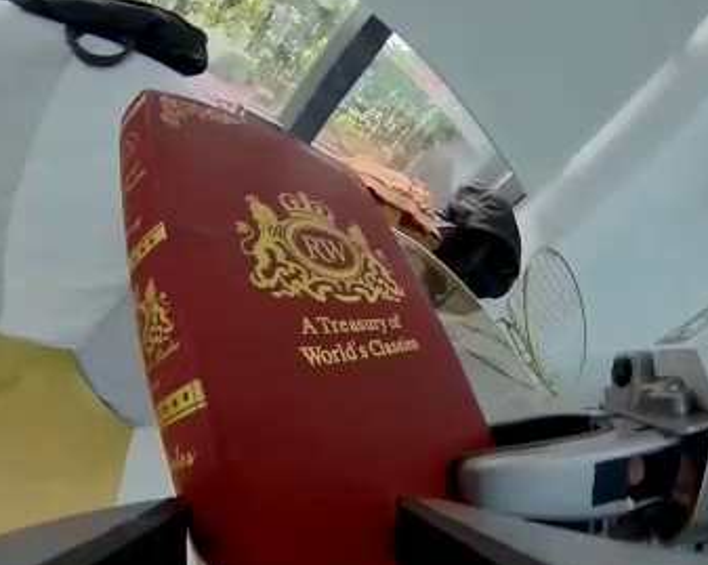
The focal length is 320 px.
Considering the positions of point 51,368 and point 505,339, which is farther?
point 505,339

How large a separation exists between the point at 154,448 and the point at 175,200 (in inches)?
14.67

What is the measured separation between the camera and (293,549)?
0.065 metres

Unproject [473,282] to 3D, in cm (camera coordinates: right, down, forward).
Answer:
(41.4, -0.8, 110.5)

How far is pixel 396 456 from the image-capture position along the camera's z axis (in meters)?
0.104

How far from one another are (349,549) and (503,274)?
1.143 m

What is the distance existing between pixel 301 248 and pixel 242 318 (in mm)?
42

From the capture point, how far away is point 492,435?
0.597ft

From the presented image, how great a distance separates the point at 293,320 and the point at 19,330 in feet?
1.390

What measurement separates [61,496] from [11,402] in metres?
0.125

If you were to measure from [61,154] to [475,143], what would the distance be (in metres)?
1.484

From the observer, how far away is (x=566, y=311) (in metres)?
1.353

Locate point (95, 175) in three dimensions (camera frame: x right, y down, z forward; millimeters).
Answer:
(-255, -124, 261)

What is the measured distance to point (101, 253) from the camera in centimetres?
28.2

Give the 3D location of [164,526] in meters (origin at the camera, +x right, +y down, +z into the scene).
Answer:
(-0.042, 0.055, 0.050)

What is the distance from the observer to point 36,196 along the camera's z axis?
0.760 feet

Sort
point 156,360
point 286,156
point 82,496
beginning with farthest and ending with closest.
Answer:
1. point 82,496
2. point 286,156
3. point 156,360

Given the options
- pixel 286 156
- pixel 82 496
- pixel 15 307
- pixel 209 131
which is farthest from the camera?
pixel 15 307

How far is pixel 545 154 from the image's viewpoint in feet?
3.613

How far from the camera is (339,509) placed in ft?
0.266

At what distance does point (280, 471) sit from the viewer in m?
0.075

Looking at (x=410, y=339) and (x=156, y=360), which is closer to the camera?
(x=156, y=360)

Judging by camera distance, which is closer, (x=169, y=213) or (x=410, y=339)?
(x=169, y=213)
